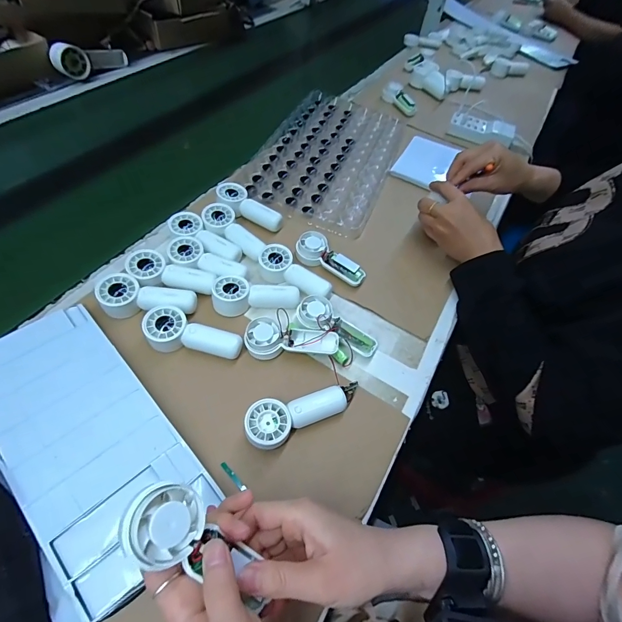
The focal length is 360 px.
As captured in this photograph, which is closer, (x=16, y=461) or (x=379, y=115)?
(x=16, y=461)

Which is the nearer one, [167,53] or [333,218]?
[333,218]

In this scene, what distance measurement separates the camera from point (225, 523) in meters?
0.238

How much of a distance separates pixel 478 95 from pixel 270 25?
0.675m

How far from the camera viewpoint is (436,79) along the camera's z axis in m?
0.860

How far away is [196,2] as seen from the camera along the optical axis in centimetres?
89.5

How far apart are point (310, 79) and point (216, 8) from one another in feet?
2.119

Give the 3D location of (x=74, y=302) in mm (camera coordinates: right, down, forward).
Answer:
(-288, -11, 432)

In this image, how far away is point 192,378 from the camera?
1.294ft

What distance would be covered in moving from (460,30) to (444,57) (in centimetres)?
10.7

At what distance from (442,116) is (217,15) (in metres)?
0.615

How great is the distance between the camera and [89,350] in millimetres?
390

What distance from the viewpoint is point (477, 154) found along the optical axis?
53.2cm

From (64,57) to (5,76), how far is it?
0.115 m

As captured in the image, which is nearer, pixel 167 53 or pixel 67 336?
pixel 67 336

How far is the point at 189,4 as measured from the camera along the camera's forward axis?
2.902 feet

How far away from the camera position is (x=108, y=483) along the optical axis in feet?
1.043

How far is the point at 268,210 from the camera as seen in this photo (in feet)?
1.773

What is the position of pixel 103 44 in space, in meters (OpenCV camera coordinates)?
(-0.478, -0.614, 0.819)

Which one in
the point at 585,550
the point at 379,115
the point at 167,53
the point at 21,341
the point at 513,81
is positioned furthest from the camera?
the point at 513,81

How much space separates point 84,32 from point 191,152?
0.422m

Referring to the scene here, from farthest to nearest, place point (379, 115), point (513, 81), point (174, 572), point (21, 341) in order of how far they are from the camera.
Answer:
point (513, 81) → point (379, 115) → point (21, 341) → point (174, 572)

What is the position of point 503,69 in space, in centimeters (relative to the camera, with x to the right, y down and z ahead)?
(53.3, -66.9, 98.4)
